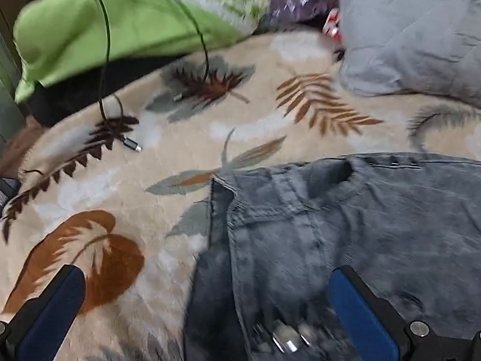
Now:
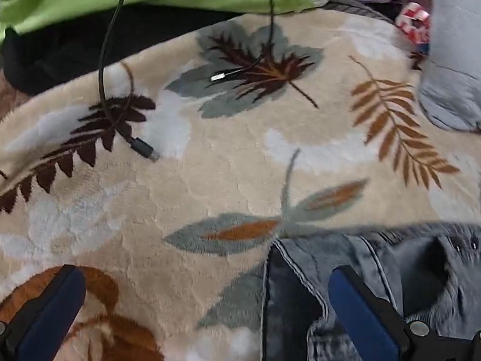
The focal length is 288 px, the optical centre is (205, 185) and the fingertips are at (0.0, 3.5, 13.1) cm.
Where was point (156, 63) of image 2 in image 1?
[136, 93]
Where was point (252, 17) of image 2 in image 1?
[198, 54]
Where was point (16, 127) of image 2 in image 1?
[49, 141]
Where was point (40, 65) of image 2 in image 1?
[59, 105]
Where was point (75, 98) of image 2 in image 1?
[86, 119]
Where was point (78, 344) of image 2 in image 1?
[87, 254]
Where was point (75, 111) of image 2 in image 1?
[87, 128]
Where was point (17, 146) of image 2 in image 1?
[50, 152]
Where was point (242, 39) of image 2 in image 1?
[192, 70]
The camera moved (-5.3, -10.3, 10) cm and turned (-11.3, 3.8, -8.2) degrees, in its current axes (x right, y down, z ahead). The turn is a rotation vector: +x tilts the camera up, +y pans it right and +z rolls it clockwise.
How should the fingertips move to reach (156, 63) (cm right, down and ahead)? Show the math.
Match in image 1: (136, 93)
Lens distortion: large, but it has little effect on this depth
With the camera's turn undone = (136, 93) rotated by (11.3, -3.8, 8.2) degrees = (128, 11)
Disparity in y = 11 - 63 = -52 px
Pixels from centre = 11 - 185 = -174 px
Depth = (focal length × move down - pixels from centre × move ahead) / disparity = (288 × (-10.3) - (-174) × 10) / (-52) = (-2966.4 - (-1740)) / (-52) = -1226.4 / (-52) = 23.6 cm
Right of the camera ≈ -4.3 cm
Down from the camera ≈ -10.8 cm
Offset = (right, down, depth) - fingertips = (-4.3, -10.8, 23.6) - (0.0, 3.5, 13.1) = (-4.3, -14.3, 10.5) cm
Between the fingers? no
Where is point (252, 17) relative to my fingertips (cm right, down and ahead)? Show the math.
Match in image 1: (198, 54)
Lens distortion: too large to triangulate
Depth by eye ≈ 26.8 cm
Right of the camera ≈ 5.1 cm
Down from the camera ≈ -18.0 cm
Offset = (right, down, depth) - fingertips = (5.1, -18.0, 26.8) - (0.0, 3.5, 13.1) = (5.1, -21.5, 13.7) cm
Between the fingers? no
